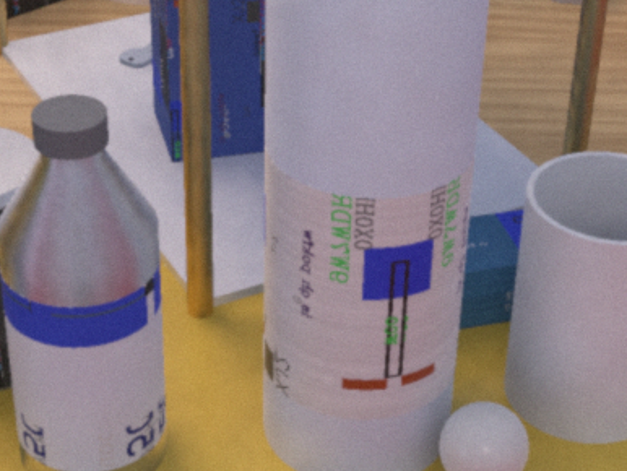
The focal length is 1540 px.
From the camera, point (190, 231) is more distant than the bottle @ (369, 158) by one hundred sixty-eight millimetres.
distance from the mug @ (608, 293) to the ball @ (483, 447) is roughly eighty-seven millimetres
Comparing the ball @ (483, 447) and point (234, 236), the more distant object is point (234, 236).
